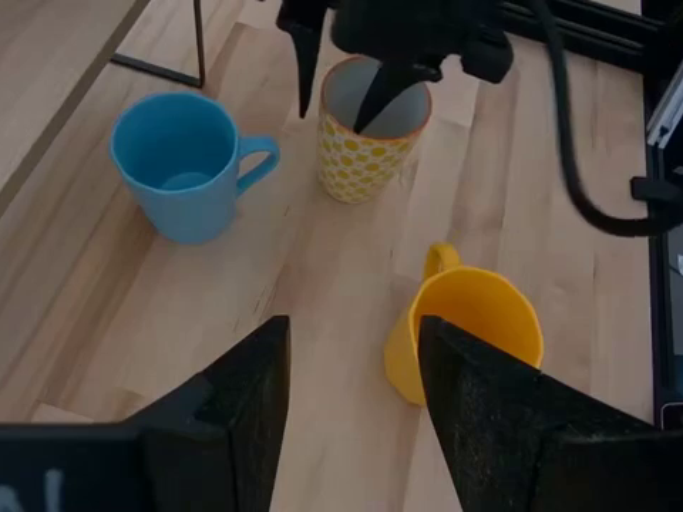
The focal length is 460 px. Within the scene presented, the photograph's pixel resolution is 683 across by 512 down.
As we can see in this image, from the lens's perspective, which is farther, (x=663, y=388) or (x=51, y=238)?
(x=663, y=388)

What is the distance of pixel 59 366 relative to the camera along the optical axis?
0.33 metres

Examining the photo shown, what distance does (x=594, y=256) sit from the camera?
1.490 ft

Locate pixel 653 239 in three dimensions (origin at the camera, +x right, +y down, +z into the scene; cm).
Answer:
(31.4, -1.6, 47.7)

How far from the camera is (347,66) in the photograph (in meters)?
0.35

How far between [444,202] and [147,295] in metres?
0.28

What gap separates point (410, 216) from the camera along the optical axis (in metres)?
0.43

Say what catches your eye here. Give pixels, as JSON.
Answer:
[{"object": "dotted mug", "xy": [373, 131]}]

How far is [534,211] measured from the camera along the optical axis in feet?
1.52

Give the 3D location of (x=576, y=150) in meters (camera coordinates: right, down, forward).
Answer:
(0.253, -0.114, 0.507)

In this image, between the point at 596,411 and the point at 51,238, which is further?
the point at 51,238

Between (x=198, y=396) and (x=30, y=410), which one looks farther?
(x=30, y=410)

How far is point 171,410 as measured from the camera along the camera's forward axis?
6.2 cm

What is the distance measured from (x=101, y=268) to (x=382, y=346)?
236 mm

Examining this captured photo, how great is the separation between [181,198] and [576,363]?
35.2 cm

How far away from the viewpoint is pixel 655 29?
0.58 metres

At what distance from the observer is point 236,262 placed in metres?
0.39

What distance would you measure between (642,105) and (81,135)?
612mm
